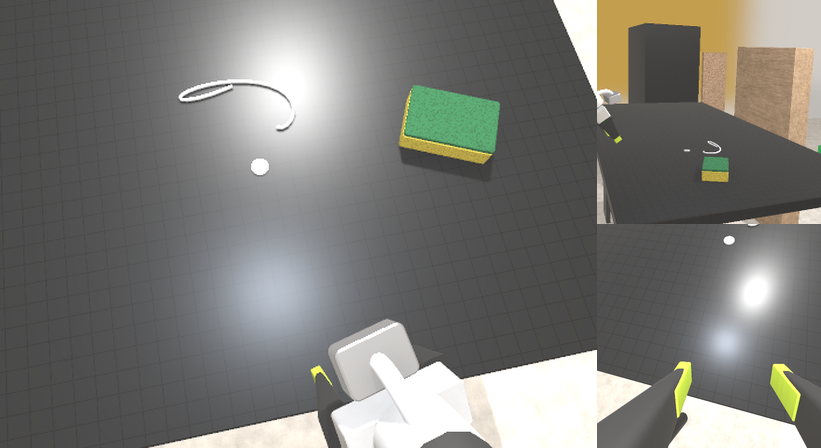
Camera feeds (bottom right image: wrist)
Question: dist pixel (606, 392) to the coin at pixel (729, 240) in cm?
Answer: About 147.8 cm

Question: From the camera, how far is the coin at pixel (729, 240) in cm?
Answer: About 24.3 cm

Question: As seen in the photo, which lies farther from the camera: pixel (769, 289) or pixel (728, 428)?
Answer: Pixel (728, 428)

